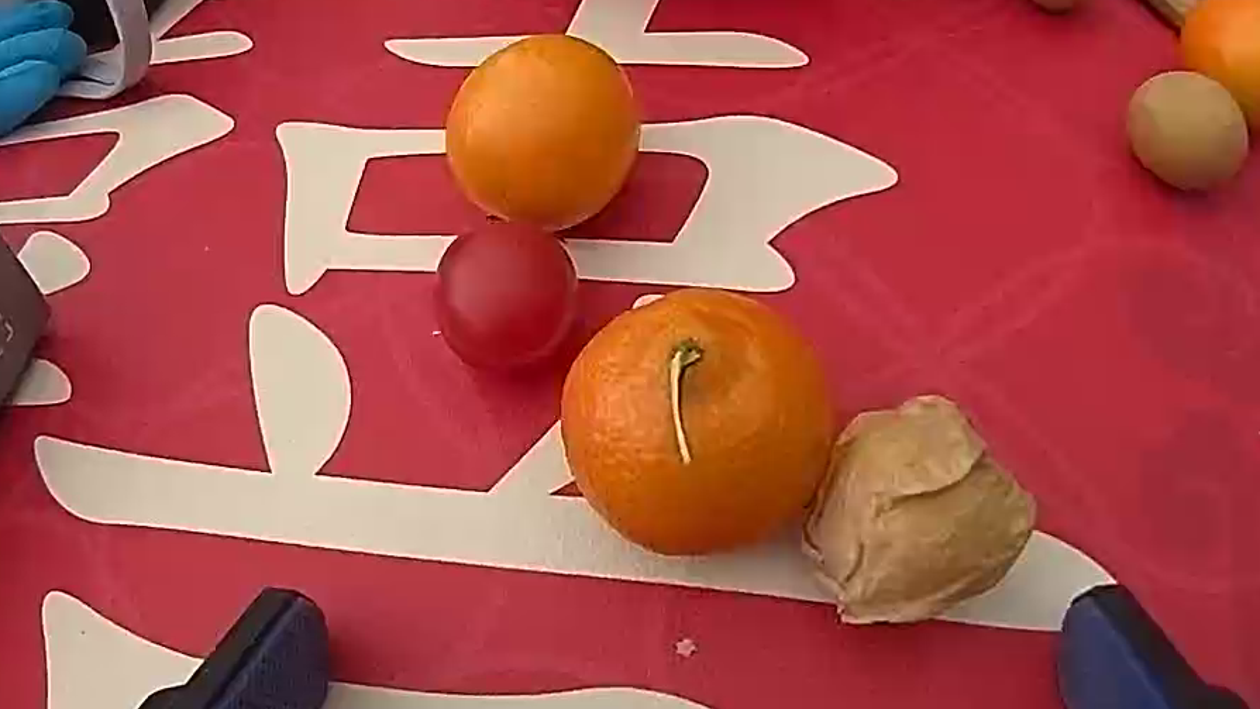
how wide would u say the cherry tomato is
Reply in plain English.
Roughly 21 millimetres.
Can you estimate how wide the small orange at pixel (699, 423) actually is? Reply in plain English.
That'd be about 33 millimetres.
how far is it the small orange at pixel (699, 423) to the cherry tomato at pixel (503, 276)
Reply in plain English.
About 44 millimetres apart.
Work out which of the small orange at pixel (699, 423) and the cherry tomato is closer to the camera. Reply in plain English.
The small orange is nearer.
